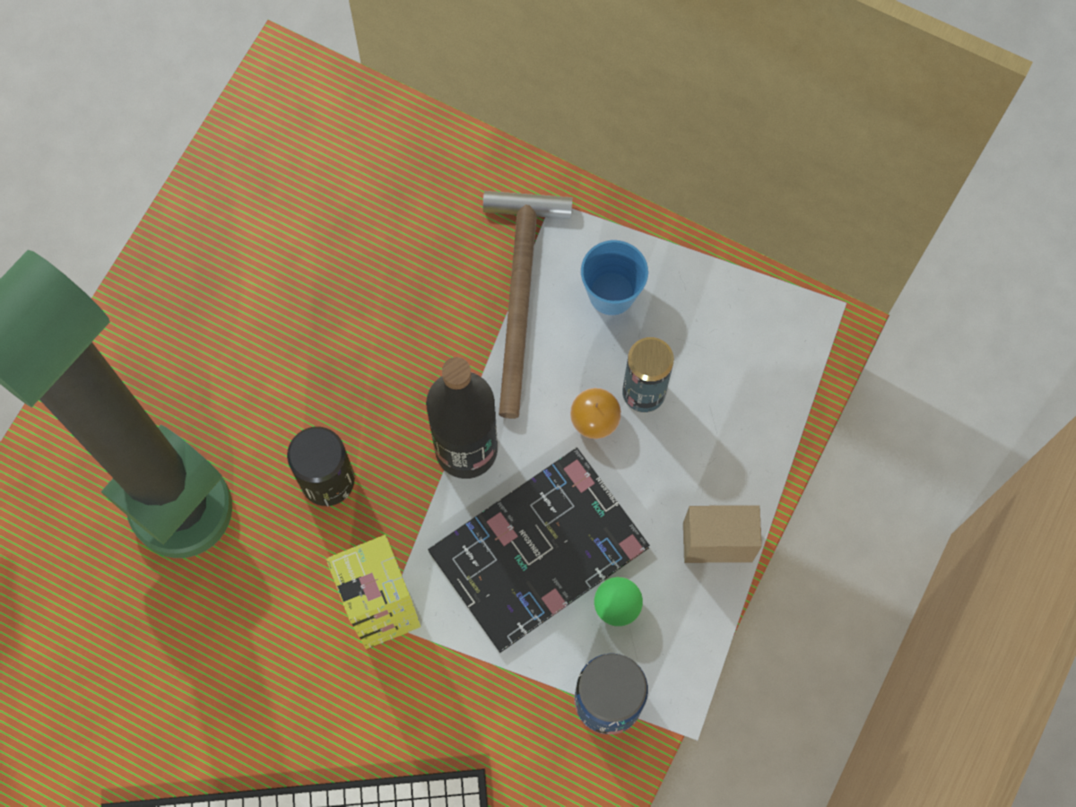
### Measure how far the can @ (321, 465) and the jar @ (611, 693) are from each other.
~0.41 m

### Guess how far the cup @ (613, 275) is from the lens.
~2.15 m

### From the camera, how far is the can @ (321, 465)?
~1.96 m

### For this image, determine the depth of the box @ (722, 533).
~1.97 m

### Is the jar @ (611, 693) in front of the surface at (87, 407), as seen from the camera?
no

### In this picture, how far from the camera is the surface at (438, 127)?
~2.22 m

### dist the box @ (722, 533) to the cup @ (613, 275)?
~0.37 m

